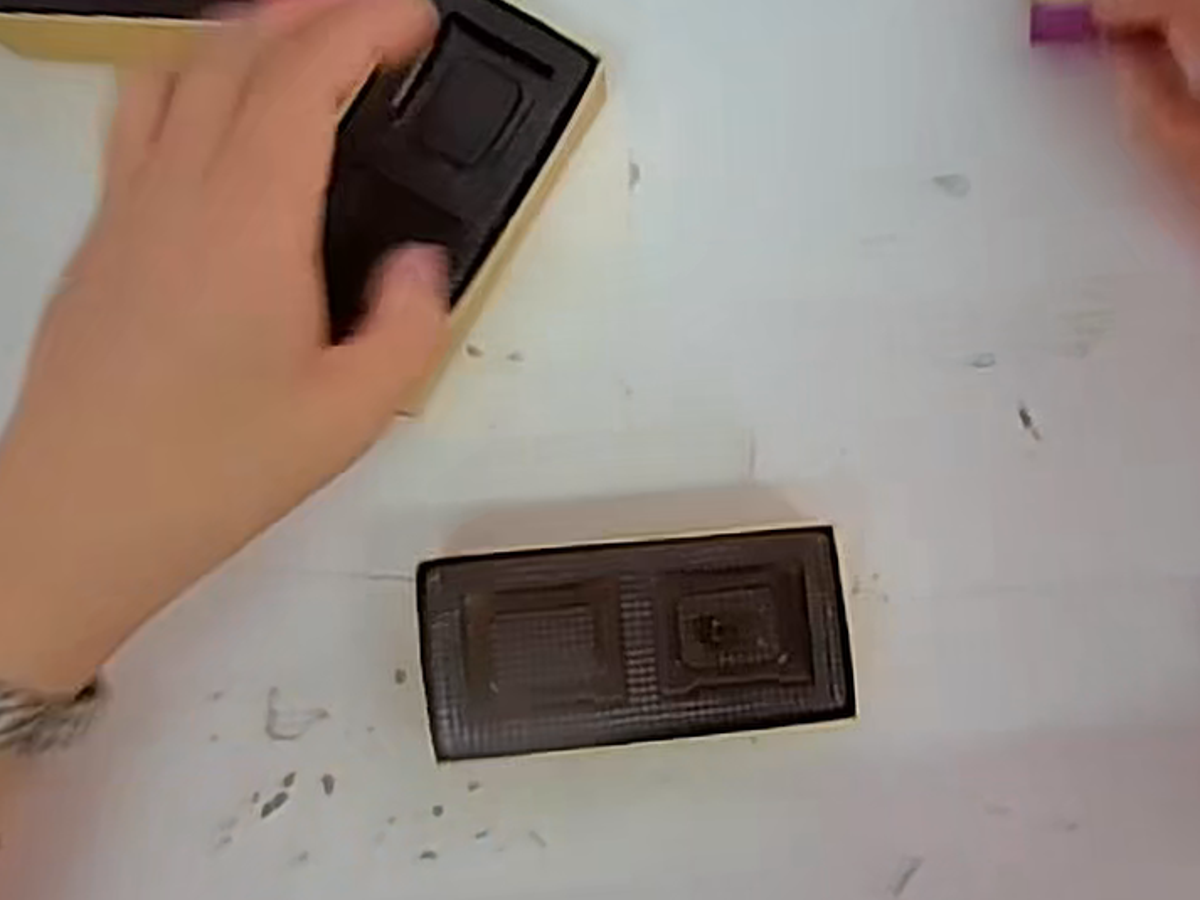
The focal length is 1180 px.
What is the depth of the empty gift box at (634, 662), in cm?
32.6
